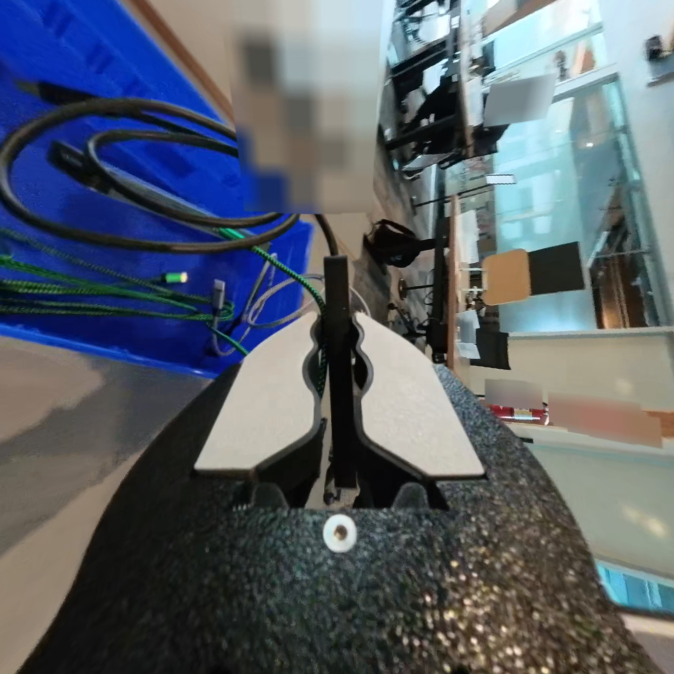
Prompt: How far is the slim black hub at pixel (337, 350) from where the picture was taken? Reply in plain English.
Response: In this image, the depth of the slim black hub at pixel (337, 350) is roughly 125 mm.

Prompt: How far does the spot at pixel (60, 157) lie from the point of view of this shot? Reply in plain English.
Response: The camera depth at the spot at pixel (60, 157) is 149 mm.

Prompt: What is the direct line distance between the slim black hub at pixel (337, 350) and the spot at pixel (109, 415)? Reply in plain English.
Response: The straight-line distance between the slim black hub at pixel (337, 350) and the spot at pixel (109, 415) is 246 mm.

